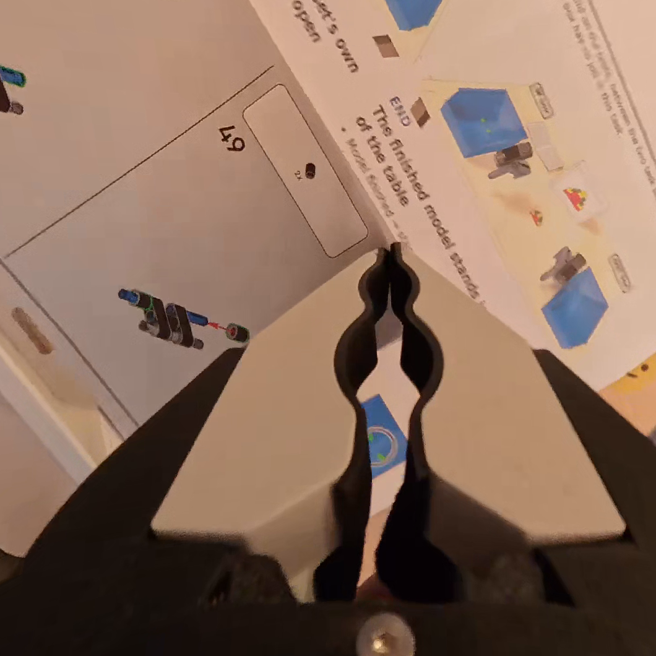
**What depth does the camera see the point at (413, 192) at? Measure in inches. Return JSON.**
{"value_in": 7.0}

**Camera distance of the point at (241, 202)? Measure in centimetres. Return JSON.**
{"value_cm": 17.9}

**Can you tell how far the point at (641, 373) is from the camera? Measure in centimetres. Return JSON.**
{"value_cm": 19.5}

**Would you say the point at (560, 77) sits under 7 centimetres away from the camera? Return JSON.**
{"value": false}

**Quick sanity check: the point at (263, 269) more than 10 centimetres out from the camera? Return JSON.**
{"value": true}

